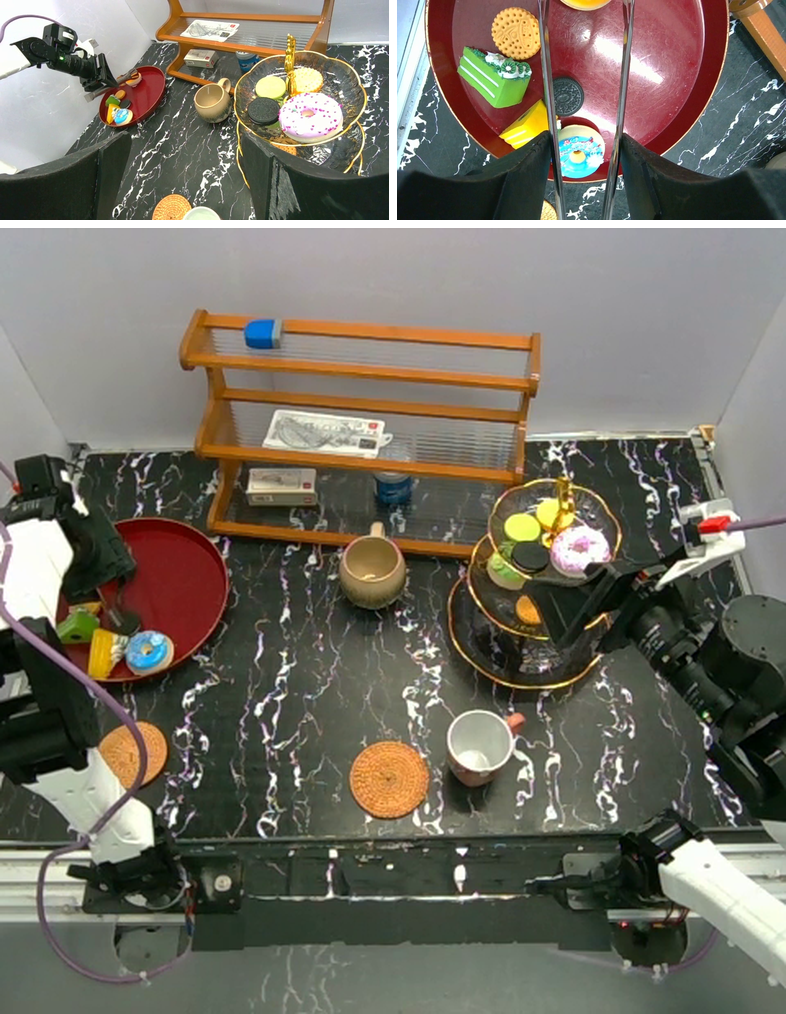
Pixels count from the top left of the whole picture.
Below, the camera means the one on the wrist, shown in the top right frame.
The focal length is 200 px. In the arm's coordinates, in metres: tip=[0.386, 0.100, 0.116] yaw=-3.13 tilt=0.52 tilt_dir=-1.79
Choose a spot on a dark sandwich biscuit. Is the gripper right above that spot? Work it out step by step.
Dark sandwich biscuit: pixel (567, 94)
Where the gripper would land: (576, 101)
Offset right in the picture: about -0.009 m
Offset up in the picture: about 0.007 m
Picture right, in the arm's axes = (cos(yaw), sin(yaw)) = (cos(-3.13), sin(-3.13)) = (-1.000, -0.012)
Picture up, in the arm's axes = (-sin(yaw), cos(yaw)) = (0.012, -1.000)
Move = offset right * picture right + offset up * picture up = -0.009 * (-1.000, -0.012) + 0.007 * (0.012, -1.000) = (0.009, -0.007) m
Target = tip + move = (0.386, 0.100) + (0.009, -0.007) = (0.395, 0.093) m
Length of the move = sqrt(0.009^2 + (-0.007)^2) = 0.011 m
Lined up (within 0.02 m)? 0.011 < 0.02, so yes
